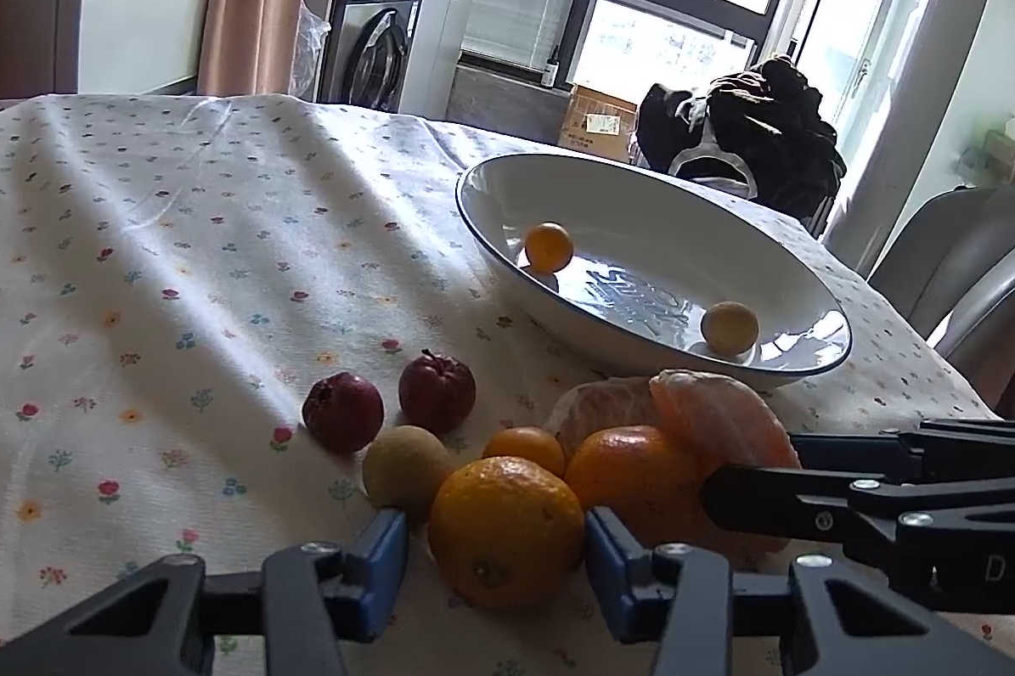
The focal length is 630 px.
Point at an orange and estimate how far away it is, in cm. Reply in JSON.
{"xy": [508, 526], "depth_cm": 14.1}
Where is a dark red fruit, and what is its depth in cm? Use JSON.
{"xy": [343, 408], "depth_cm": 18.2}
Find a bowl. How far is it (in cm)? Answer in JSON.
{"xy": [664, 250], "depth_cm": 35.6}
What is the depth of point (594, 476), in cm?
16.8
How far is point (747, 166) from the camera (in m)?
1.127
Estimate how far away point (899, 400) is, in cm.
31.6
